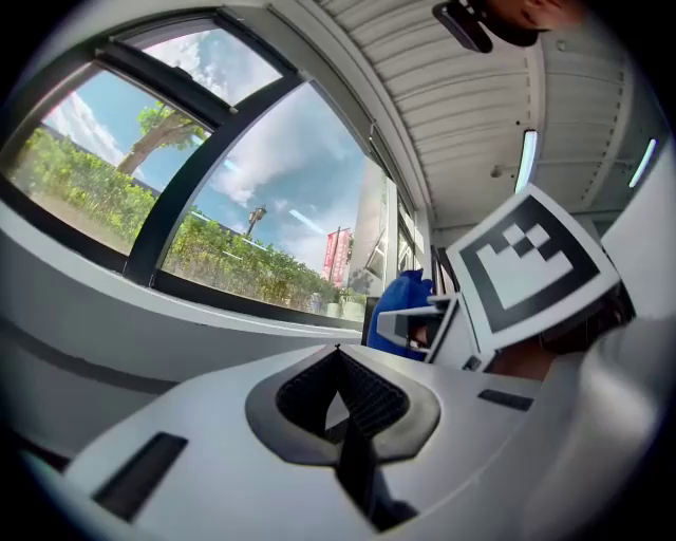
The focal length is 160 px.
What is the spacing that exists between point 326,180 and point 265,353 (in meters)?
1.113

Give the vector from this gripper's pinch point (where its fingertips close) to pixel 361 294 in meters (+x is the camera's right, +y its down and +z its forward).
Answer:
(0.226, 0.180, 1.295)

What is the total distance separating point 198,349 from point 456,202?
12.630ft

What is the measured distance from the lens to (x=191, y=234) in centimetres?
44.9

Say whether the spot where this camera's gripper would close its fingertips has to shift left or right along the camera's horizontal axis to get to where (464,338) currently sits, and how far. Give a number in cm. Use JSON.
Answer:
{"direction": "right", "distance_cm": 5.5}

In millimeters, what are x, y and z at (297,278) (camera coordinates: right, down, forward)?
(-206, 55, 849)

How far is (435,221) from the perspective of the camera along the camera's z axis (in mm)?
3230

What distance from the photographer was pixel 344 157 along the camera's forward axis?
3.967ft

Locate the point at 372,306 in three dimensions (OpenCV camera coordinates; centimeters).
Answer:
(6.4, 6.8, 27.1)

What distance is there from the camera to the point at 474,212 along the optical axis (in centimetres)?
268.8

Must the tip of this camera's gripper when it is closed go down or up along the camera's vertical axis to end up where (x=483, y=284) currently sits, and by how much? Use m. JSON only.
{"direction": "up", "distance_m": 0.045}

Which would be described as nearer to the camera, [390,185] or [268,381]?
[268,381]

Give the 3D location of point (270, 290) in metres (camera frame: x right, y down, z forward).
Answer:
(-0.304, 0.103, 0.720)

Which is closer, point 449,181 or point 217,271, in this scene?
point 217,271

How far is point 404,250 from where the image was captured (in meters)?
2.472

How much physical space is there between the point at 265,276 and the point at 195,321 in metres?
0.547

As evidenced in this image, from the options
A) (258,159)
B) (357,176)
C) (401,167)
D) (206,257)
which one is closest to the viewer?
(206,257)

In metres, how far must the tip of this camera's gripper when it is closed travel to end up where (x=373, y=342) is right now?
0.088

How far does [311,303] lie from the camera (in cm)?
93.1

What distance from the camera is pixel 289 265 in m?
0.811

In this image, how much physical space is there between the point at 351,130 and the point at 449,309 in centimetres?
163.7

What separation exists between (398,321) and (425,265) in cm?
255.8

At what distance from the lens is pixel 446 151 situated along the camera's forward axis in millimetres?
1796

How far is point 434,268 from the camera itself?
229.6cm

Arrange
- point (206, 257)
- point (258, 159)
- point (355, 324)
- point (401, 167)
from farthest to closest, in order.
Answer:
point (401, 167), point (355, 324), point (258, 159), point (206, 257)

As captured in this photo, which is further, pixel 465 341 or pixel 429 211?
pixel 429 211

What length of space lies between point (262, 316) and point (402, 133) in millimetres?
2450
